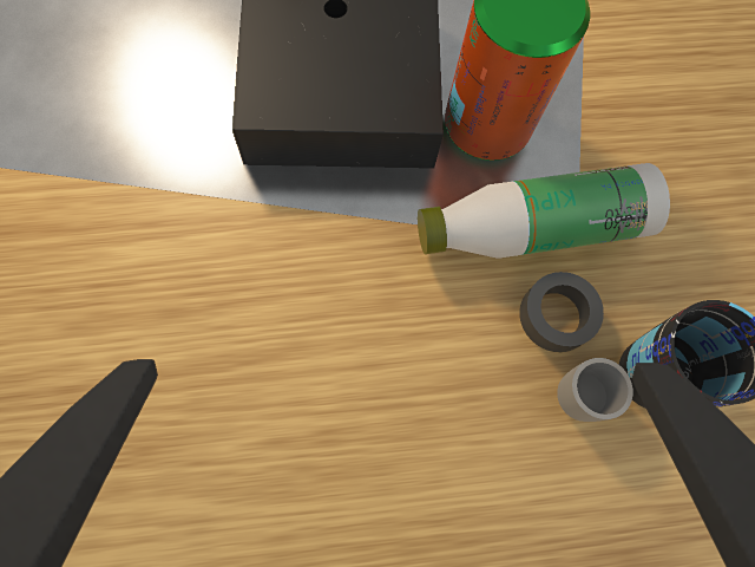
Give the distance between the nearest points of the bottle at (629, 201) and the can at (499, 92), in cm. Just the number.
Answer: 3
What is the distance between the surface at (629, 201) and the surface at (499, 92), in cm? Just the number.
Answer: 11
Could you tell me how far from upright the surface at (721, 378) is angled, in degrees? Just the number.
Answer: 4
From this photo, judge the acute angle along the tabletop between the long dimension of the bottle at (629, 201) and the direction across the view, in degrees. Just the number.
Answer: 10
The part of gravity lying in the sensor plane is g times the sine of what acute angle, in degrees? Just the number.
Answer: 18
